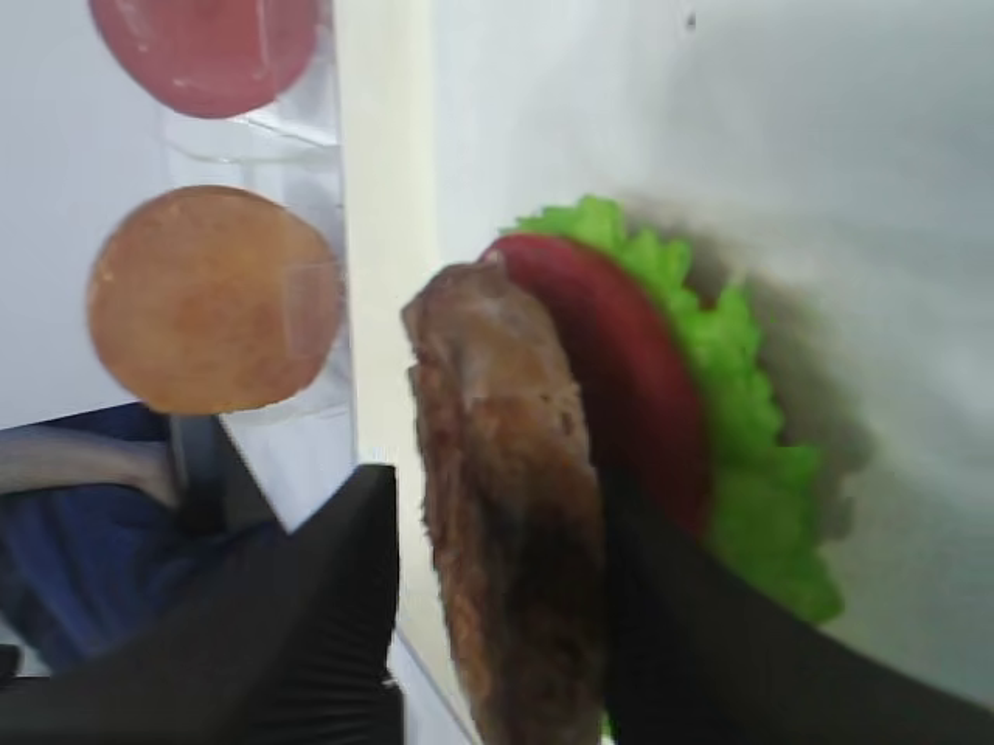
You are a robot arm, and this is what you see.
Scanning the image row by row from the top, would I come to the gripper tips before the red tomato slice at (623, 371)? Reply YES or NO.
NO

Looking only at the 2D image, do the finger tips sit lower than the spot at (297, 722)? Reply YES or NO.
NO

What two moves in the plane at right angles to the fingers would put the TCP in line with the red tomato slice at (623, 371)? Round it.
right: 2 centimetres, up: 2 centimetres

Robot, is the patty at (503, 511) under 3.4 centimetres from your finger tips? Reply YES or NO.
YES

